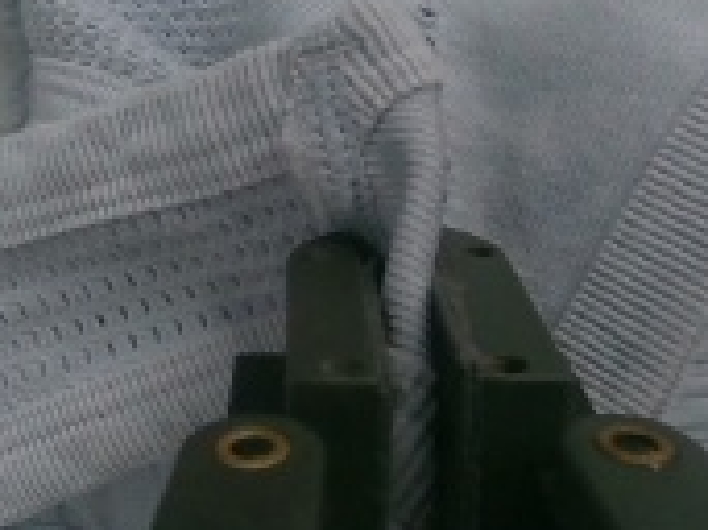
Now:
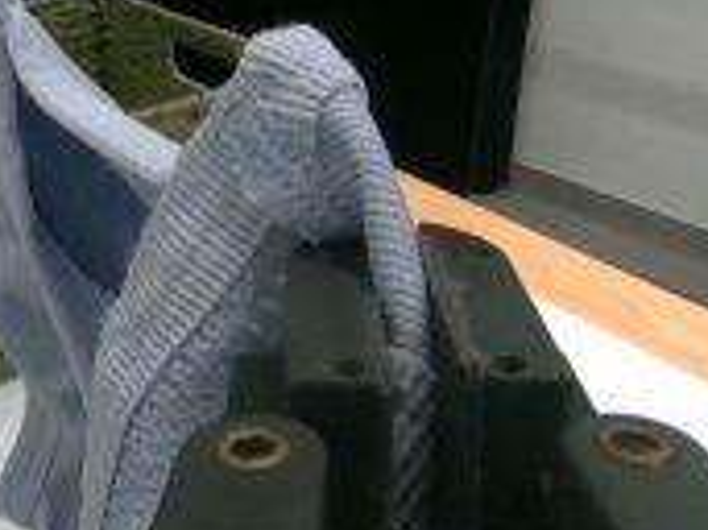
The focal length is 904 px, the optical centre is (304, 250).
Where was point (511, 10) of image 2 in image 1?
out of view
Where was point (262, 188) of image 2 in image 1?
moved
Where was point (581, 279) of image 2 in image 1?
out of view
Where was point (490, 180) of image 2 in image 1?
out of view
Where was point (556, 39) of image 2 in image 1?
out of view
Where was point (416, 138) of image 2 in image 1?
out of view
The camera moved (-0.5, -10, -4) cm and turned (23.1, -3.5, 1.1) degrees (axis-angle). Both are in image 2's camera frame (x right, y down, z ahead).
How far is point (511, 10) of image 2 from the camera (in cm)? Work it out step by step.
Match in image 1: out of view, so can't triangulate
Depth by eye ≈ 188.2 cm
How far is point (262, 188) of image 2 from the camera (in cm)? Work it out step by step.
Match in image 1: it moved, so can't triangulate
Depth by eye ≈ 8.9 cm
